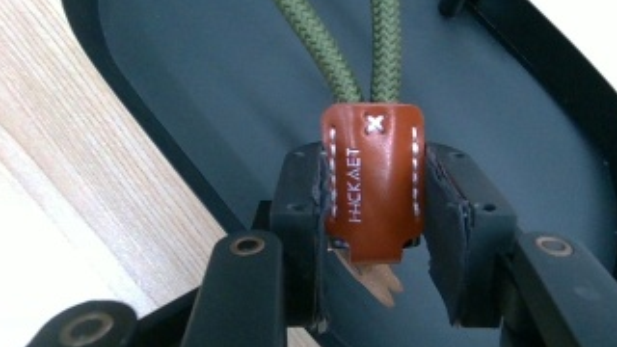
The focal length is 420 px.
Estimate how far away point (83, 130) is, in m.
0.194
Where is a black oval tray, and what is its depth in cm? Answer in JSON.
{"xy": [201, 60], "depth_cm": 20.0}
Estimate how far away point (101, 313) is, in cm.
5.7
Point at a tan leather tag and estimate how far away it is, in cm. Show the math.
Position in the image: (371, 132)
Opposite edges: (373, 105), (373, 263)
Apparent span = 263 - 105 = 158 px
Physical span ≈ 3.2 cm
Depth = focal length * physical span / apparent span = 420 * 3.2 / 158 = 8.5 cm
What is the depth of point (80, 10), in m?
0.194
